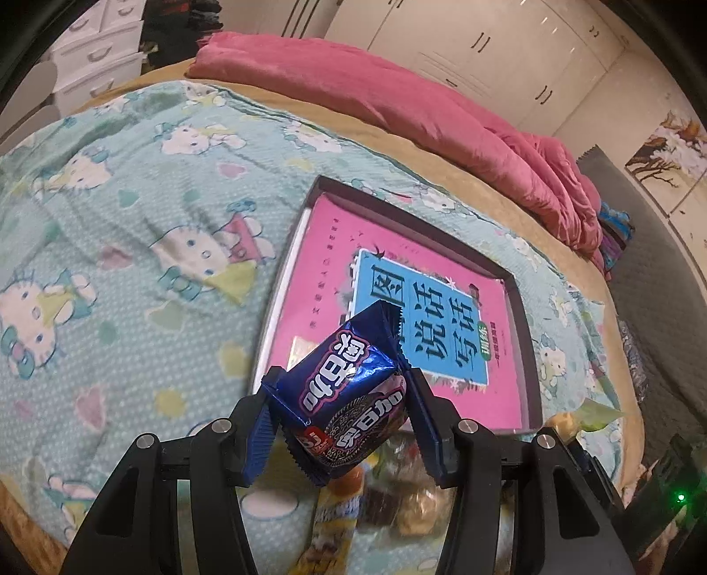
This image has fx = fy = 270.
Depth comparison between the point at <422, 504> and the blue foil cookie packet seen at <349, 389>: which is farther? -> The point at <422, 504>.
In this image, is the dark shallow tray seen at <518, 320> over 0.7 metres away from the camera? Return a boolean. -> False
